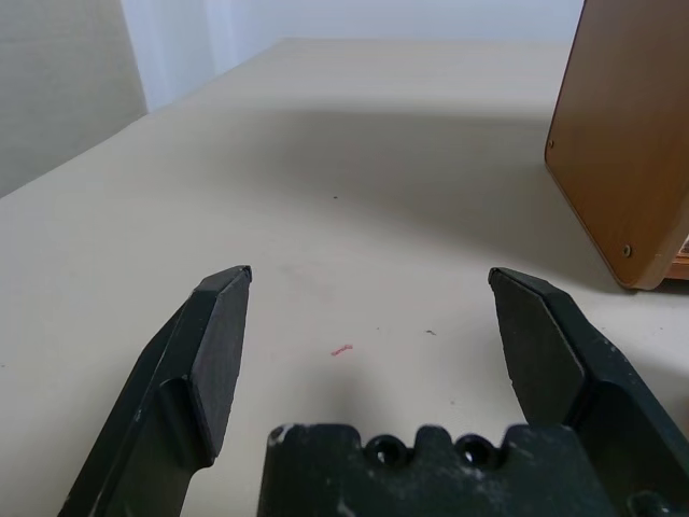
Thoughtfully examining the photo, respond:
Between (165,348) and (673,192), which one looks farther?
(673,192)

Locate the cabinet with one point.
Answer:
[631,139]

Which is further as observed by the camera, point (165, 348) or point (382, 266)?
point (382, 266)

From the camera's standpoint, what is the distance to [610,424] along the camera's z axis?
6.8 centimetres

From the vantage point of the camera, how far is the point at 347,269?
211 mm

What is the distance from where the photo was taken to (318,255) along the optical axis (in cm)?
22.1

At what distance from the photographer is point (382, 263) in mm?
215

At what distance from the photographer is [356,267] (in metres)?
0.212

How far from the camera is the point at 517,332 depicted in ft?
0.312

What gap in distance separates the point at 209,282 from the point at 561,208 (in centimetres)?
23.1

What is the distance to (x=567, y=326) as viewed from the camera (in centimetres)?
7.7

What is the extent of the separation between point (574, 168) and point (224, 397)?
251mm

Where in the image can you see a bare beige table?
(323,182)

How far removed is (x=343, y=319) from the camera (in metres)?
0.183

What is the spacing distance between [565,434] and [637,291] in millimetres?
169

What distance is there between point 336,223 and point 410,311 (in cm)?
8.1

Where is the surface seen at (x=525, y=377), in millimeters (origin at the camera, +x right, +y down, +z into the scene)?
(38, 25, 90)

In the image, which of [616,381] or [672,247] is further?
[672,247]

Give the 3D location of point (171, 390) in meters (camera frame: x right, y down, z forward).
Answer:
(-0.027, 0.021, 0.067)
